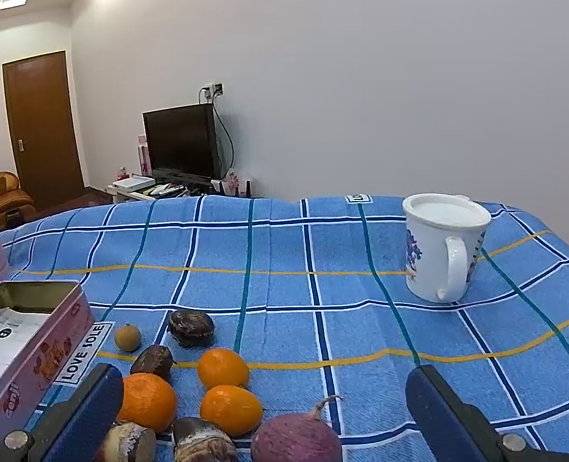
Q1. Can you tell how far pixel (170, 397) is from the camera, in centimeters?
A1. 20.5 centimeters

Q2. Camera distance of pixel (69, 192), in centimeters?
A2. 384.0 centimeters

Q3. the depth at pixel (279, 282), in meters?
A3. 0.389 meters

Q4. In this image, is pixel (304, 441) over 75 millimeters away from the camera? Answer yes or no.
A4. yes

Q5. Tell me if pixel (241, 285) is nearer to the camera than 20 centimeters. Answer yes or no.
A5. no

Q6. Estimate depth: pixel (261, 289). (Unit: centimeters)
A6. 37.4 centimeters

